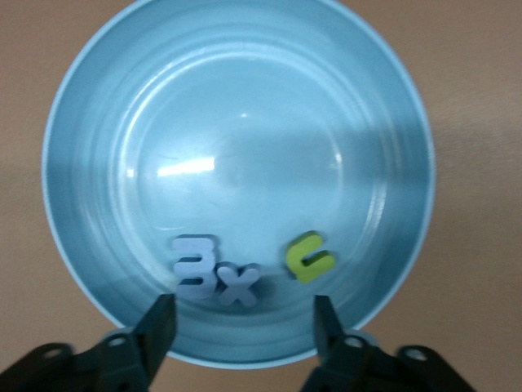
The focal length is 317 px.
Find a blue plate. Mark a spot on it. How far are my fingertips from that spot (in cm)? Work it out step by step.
Where the fingertips would meet: at (243, 319), depth ≈ 16.4 cm
Blue plate: at (236, 98), depth ≈ 17.5 cm
Forward = object depth - fingertip depth = 17.5 - 16.4 = 1.1 cm
Right of the fingertips ≈ -0.4 cm
Down from the fingertips ≈ -11.8 cm
Straight-line distance = √(forward² + right² + down²) = √(1.1² + (-0.4)² + (-11.8)²) = 11.9 cm
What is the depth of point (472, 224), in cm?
18.5
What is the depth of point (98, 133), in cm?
17.1
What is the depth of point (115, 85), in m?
0.17
